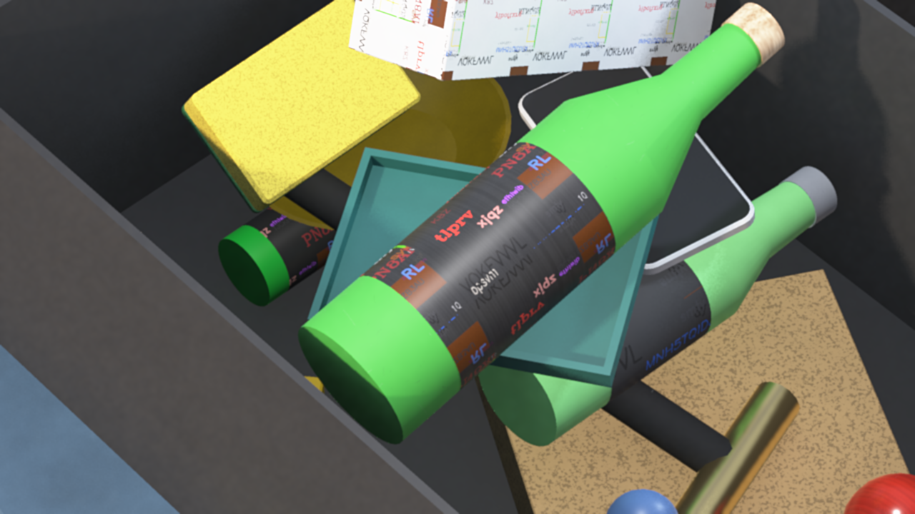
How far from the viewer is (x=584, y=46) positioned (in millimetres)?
1693

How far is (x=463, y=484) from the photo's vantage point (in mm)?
1756

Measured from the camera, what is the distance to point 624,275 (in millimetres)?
1651

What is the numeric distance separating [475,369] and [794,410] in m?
0.226

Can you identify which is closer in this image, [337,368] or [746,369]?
[337,368]

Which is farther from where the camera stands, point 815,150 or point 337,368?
point 815,150

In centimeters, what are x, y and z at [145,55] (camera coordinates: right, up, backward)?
(-17.8, 11.5, -180.5)

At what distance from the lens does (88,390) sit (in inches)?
68.88

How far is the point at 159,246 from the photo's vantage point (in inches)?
73.40

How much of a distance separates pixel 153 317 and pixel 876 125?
422 mm

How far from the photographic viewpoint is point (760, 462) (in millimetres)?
1693

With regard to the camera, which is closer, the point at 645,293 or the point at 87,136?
the point at 645,293

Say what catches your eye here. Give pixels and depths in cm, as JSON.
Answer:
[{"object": "sponge", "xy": [297, 106], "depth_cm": 169.4}]

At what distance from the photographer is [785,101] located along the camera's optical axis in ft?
5.923

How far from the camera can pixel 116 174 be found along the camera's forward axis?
1855mm

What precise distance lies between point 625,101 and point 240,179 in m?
0.218

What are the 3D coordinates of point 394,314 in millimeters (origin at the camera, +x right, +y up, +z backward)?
(-31, -28, -1549)

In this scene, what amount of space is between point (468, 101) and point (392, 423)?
1.108ft
